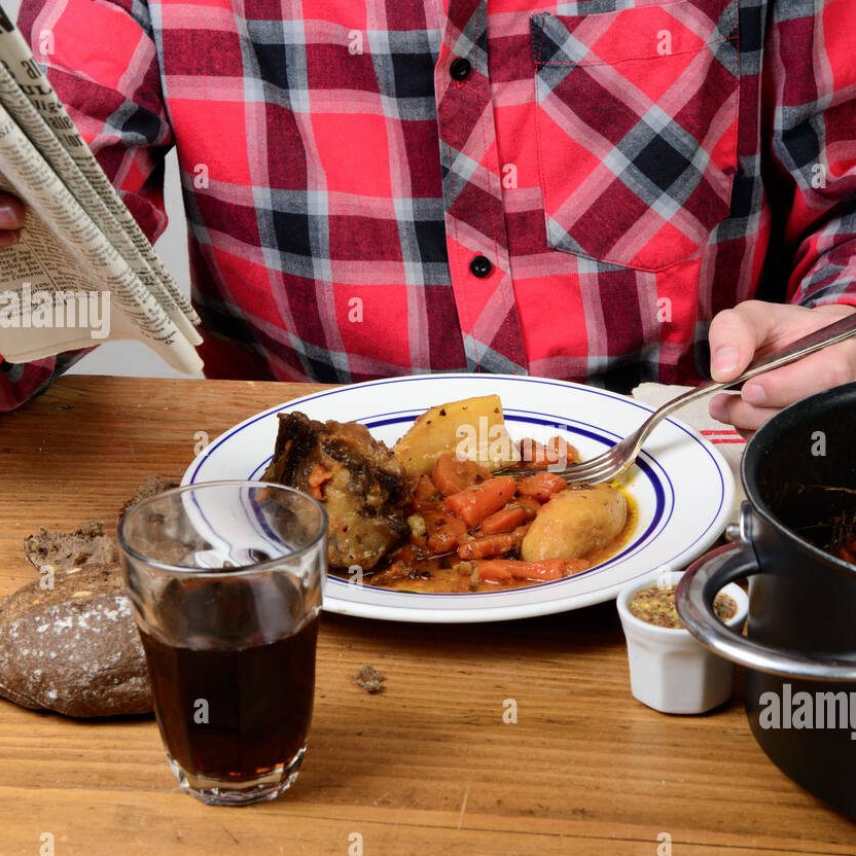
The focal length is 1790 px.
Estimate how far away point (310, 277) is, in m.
1.137
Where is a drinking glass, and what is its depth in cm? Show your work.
Position in the image: (229, 629)
Edges: (218, 482), (240, 803)
Apparent size = sqrt((240 - 218)^2 + (803 - 482)^2) = 322 px
True size: about 12.6 cm
Distance = focal length * true size / apparent size = 1790 * 12.6 / 322 = 70.0 cm
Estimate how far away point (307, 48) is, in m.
1.076
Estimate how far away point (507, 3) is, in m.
1.054
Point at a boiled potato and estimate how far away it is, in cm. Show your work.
Position in the image: (458, 436)
Edges: (395, 446), (506, 428)
Apparent size = sqrt((506 - 395)^2 + (446 - 428)^2) = 112 px
True size: about 5.9 cm
Distance = focal length * true size / apparent size = 1790 * 5.9 / 112 = 94.3 cm
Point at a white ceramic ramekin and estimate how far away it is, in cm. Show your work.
Position in the image: (676, 657)
Edges: (639, 580), (703, 711)
Apparent size = sqrt((703 - 639)^2 + (711 - 580)^2) = 146 px
True size: about 6.0 cm
Distance = focal length * true size / apparent size = 1790 * 6.0 / 146 = 73.6 cm
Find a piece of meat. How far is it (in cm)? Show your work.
Position in the image: (345, 486)
Edges: (291, 414), (391, 550)
Apparent size = sqrt((391 - 291)^2 + (550 - 414)^2) = 169 px
True size: about 8.2 cm
Distance = focal length * true size / apparent size = 1790 * 8.2 / 169 = 86.9 cm
